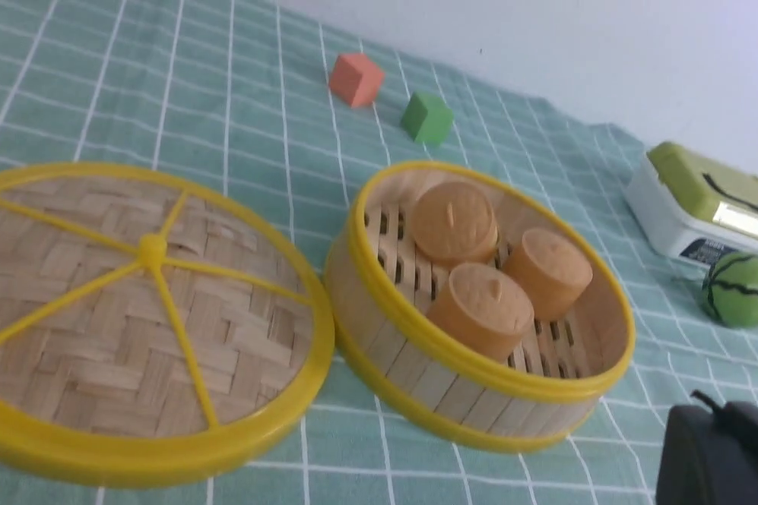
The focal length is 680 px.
the basket at <505, 407> span across (meters) ... 0.198
front-most of the lid at <722, 194>, the basket at <505, 407> ... basket
